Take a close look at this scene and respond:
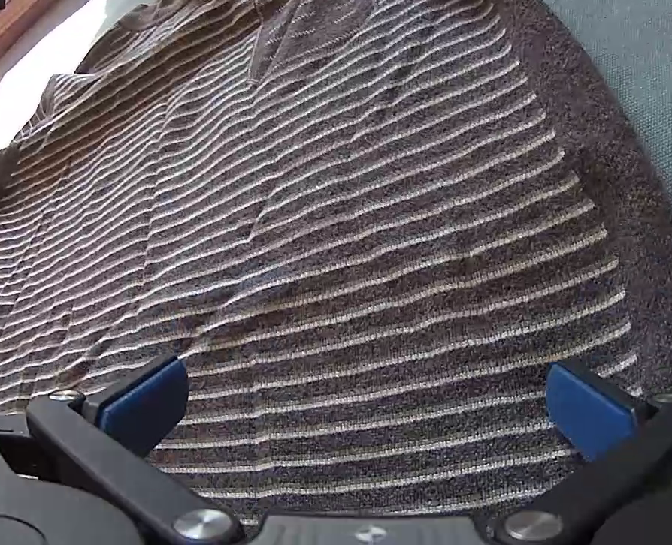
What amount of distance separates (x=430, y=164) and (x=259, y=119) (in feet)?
0.372

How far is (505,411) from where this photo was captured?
15.1 cm

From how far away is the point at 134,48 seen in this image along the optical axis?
0.471 m

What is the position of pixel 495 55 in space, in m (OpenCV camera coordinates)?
(0.064, -0.087, 0.208)

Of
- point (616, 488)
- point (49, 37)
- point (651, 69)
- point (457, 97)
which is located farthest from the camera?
point (49, 37)

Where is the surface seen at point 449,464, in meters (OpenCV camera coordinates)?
(0.032, 0.056, 0.152)

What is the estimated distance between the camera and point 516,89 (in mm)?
195

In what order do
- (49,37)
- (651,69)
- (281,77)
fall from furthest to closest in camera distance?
(49,37)
(281,77)
(651,69)

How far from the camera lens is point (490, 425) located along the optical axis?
0.495 feet

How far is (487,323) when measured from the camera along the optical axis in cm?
16.6

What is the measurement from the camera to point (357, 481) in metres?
0.166

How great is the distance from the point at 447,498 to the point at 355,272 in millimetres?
88

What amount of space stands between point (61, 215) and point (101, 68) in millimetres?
188

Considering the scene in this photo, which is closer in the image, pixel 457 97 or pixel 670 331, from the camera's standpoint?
pixel 670 331

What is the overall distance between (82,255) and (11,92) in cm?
55.4

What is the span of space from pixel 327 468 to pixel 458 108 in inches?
5.57

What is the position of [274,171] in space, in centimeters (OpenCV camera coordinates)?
(-2.8, -4.6, 25.4)

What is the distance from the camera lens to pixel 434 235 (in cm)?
19.0

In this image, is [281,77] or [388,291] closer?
[388,291]

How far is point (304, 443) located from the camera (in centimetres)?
18.3

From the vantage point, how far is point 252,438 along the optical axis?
0.642 ft

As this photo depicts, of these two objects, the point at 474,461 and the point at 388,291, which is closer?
the point at 474,461

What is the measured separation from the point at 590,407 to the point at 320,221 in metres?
0.139
